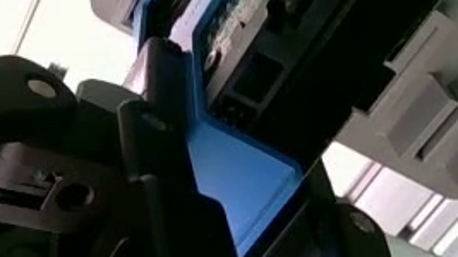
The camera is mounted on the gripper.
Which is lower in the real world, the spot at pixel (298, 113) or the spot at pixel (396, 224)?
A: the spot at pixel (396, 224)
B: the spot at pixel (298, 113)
A
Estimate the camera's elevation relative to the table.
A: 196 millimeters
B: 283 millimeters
B
